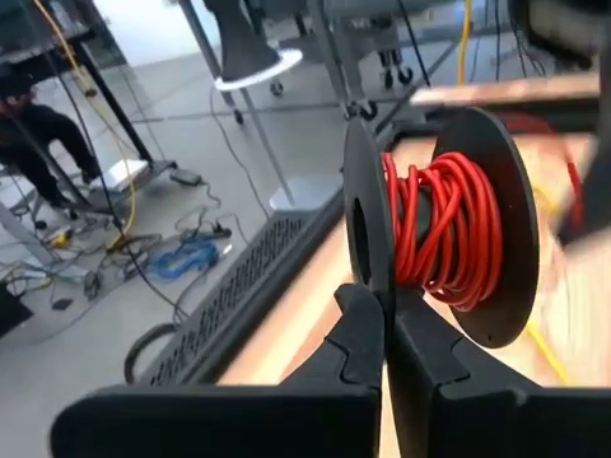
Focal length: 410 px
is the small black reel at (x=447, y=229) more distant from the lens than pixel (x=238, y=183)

No.

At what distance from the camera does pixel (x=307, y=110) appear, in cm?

306.9

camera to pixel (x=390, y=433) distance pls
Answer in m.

0.263

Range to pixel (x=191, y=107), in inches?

160.0

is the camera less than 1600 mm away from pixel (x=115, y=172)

No.

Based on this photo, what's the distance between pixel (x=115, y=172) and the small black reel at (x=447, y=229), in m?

2.916

